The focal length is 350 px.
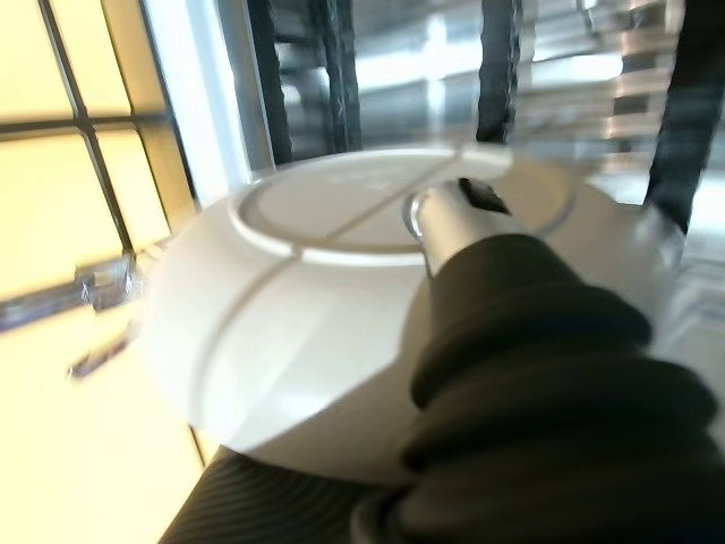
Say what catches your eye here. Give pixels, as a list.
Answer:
- white plate (283, 294)

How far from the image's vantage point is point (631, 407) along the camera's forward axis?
45 millimetres

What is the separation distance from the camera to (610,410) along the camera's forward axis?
0.147 feet

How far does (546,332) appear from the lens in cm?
5.3
